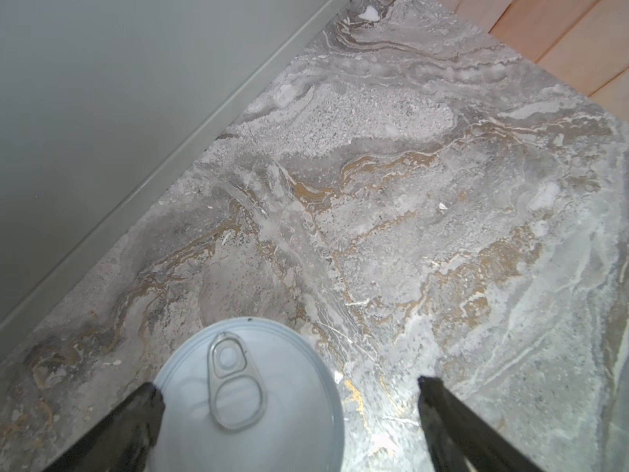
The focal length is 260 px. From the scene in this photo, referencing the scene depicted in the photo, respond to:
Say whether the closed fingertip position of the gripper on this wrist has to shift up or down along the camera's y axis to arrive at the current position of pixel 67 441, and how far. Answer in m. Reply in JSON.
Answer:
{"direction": "down", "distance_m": 0.049}

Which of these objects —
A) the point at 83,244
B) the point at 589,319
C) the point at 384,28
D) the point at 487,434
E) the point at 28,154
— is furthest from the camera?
the point at 384,28

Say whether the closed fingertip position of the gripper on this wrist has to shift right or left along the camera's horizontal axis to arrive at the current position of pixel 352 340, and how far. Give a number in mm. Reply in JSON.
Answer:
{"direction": "right", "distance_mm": 34}

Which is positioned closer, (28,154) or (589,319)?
(28,154)

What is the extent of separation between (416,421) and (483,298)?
3.62 inches

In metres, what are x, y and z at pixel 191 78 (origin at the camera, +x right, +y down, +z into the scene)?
(-0.070, -0.082, 0.144)

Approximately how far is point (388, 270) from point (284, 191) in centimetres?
9.1

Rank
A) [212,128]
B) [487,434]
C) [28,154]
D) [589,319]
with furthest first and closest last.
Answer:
[589,319] > [212,128] > [28,154] > [487,434]

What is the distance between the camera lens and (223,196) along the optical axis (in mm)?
183

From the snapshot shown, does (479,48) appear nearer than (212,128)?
No

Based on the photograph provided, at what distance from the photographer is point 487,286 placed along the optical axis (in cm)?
20.4

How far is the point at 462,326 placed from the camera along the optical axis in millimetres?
191

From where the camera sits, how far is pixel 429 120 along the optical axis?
0.24 m

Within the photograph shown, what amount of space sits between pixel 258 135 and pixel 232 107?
1.03 inches

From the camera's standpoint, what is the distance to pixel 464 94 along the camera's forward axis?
0.26 m

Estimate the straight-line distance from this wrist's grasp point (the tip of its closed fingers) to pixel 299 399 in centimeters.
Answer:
1.4

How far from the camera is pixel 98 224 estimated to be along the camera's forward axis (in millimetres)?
139

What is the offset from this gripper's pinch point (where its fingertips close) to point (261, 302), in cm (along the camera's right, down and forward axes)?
(-2.4, -1.3, 7.5)

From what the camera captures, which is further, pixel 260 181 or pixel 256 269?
pixel 260 181

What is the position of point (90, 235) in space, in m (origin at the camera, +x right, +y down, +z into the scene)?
(-0.128, 0.000, 0.138)

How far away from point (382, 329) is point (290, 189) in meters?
0.11

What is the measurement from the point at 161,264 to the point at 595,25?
47.5 cm

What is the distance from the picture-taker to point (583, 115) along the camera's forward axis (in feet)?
0.92

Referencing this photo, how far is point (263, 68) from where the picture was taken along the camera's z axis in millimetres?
202

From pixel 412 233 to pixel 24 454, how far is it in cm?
26.2

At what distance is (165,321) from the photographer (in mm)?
152

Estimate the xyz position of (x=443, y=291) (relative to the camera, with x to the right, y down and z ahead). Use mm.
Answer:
(89, 37, 196)
